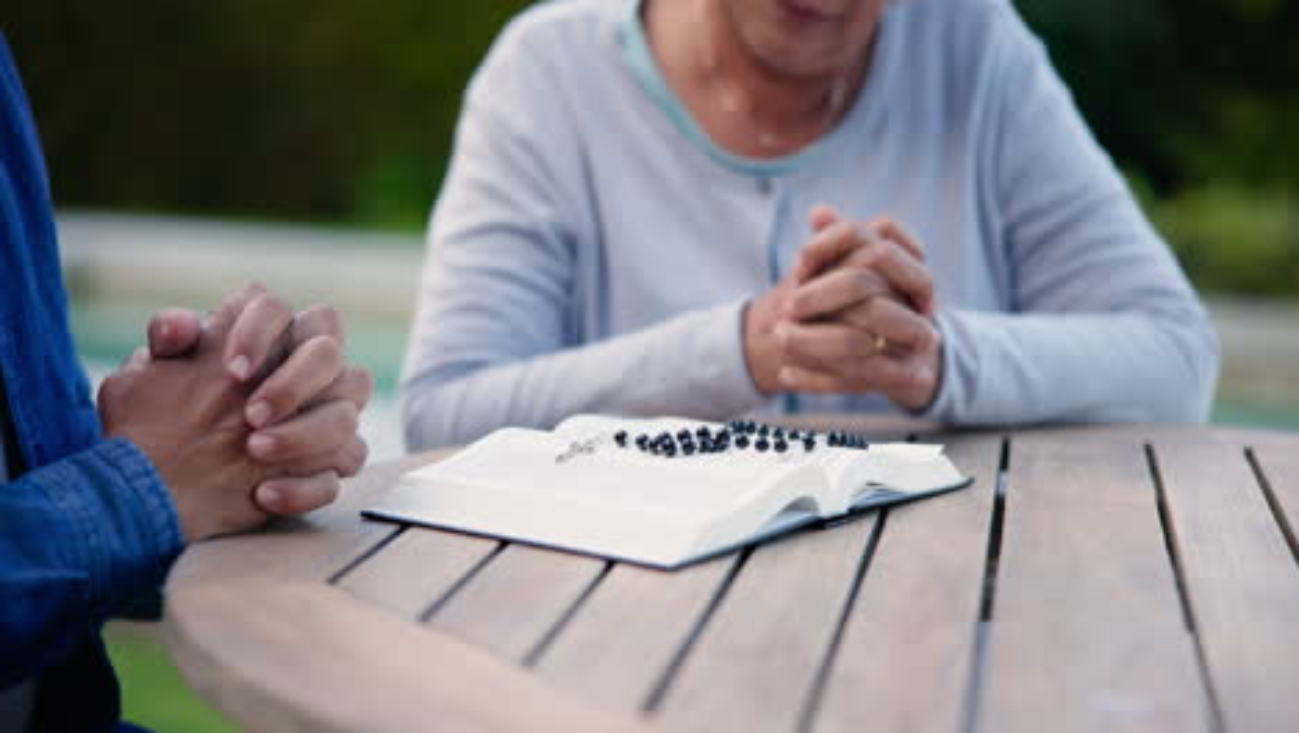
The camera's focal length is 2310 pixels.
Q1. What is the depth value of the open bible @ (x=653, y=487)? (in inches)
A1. About 42 inches from the camera.

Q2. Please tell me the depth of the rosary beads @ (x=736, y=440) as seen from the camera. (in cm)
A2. Estimated at 114 centimetres.

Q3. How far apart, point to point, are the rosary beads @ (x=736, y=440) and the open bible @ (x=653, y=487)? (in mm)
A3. Roughly 84 millimetres in a straight line.

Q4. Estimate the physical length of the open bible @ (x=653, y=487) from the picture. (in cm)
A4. I'd say 28 centimetres.

